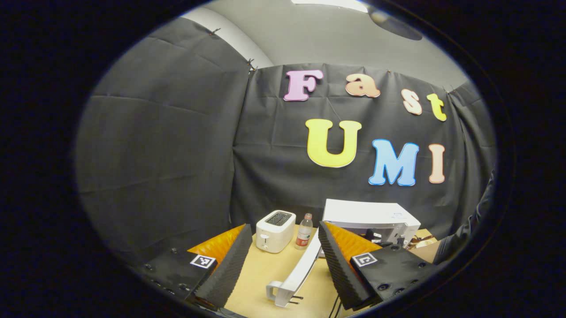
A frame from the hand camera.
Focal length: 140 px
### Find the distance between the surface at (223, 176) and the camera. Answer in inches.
About 33.7 in from the camera.

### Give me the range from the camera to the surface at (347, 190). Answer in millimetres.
Looks like 774 mm.

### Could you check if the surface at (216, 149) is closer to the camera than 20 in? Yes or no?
no

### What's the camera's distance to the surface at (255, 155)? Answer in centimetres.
Somewhere near 91.0 cm.

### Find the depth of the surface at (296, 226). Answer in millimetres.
It's about 807 mm away.

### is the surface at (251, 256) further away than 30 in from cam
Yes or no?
no

